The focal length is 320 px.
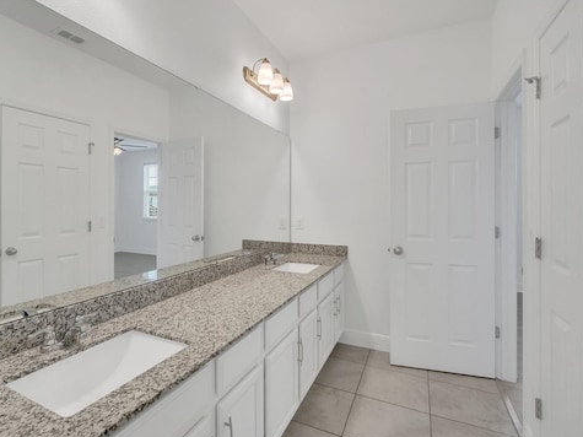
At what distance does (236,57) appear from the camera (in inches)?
88.9

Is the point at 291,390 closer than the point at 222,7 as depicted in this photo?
Yes

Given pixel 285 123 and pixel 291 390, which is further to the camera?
pixel 285 123

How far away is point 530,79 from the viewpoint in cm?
165

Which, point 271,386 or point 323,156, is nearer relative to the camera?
point 271,386

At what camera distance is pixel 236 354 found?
3.98 feet

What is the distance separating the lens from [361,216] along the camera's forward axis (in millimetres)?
3001

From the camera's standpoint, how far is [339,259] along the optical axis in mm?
2938

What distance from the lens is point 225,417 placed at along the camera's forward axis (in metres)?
1.14

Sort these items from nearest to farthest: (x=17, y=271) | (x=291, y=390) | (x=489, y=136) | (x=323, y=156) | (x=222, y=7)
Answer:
1. (x=17, y=271)
2. (x=291, y=390)
3. (x=222, y=7)
4. (x=489, y=136)
5. (x=323, y=156)

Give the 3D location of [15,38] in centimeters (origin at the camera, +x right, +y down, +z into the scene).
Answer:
(-86, -56, 90)

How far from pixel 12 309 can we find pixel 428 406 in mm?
2336

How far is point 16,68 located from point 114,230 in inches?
25.9

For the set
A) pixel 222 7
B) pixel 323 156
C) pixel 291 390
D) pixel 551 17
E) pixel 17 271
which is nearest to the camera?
pixel 17 271

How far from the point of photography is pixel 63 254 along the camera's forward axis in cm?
110

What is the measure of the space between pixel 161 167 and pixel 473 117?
2.25 meters

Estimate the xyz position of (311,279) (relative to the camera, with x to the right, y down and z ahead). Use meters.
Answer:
(0.11, 0.38, 2.11)

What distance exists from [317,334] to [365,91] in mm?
2102

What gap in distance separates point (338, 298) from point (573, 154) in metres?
1.87

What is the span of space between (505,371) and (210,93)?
284 centimetres

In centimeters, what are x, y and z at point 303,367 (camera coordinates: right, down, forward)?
(6, 87, 195)

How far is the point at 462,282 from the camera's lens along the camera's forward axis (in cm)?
263

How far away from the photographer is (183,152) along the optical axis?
5.66 ft
